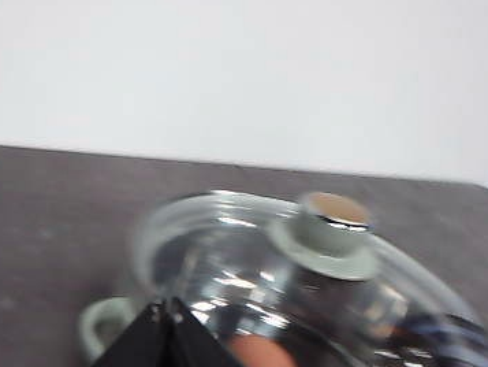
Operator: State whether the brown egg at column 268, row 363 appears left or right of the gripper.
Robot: Right, I think.
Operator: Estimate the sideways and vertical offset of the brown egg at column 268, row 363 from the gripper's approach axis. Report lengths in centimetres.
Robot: It's 6.8 centimetres to the right and 17.8 centimetres down.
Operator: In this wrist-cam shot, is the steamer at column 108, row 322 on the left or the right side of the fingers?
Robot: Left, as far as I can tell.
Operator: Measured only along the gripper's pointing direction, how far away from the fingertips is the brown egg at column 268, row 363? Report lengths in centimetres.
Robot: Roughly 23.1 centimetres.
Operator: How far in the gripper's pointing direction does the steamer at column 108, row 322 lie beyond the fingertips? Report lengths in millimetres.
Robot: Roughly 199 millimetres.
